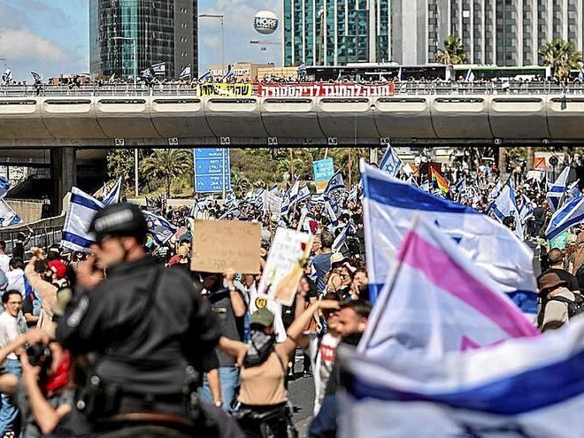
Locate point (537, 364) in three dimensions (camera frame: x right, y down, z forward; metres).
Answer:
(0.79, 0.47, 4.61)

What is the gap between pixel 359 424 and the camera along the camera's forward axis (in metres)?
4.75

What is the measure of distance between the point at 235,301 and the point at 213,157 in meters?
36.3

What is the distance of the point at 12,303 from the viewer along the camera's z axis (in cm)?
1016

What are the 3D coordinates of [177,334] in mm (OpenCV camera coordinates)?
(-447, 448, 5572)

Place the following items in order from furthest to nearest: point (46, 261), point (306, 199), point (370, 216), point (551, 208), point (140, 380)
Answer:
point (306, 199) → point (551, 208) → point (46, 261) → point (370, 216) → point (140, 380)

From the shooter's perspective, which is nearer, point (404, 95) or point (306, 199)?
point (306, 199)

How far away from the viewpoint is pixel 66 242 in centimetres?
1603

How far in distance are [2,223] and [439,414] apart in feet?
67.0

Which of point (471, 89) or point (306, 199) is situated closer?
point (306, 199)

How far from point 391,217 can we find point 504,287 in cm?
89

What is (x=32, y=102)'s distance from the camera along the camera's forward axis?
186 feet

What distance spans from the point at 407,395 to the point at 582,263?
12.5 metres

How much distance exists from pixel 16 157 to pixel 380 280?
2661 inches

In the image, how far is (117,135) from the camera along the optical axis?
194ft

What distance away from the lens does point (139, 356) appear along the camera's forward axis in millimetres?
5468

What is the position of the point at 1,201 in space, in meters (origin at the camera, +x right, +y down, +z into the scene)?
(-4.95, -0.30, 24.38)

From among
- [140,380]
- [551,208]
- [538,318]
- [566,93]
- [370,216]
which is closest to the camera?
[140,380]

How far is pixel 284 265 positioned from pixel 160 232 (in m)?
15.9

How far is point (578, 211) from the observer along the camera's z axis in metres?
22.9

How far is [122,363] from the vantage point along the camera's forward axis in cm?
547

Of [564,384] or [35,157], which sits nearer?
[564,384]

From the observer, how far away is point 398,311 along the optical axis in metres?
5.30
